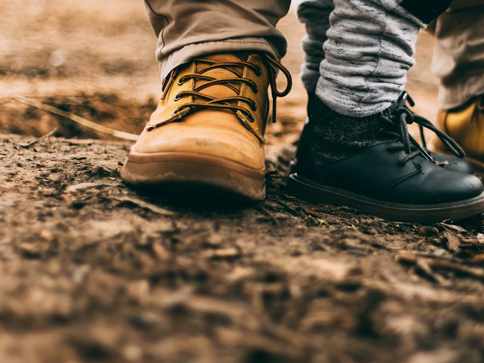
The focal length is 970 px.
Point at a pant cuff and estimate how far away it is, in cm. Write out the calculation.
Location: (214, 49)
Opposite edges: (161, 62), (269, 42)
Size in the image = √((269 - 161)² + (62 - 42)²) = 110 px
True size ≈ 8.6 cm
Depth = focal length · true size / size in the image = 970 · 8.6 / 110 = 75.8 cm
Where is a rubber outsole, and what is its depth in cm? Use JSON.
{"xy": [391, 207], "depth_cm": 73.3}
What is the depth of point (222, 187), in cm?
67.3
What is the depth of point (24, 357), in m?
0.482
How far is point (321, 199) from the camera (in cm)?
75.6
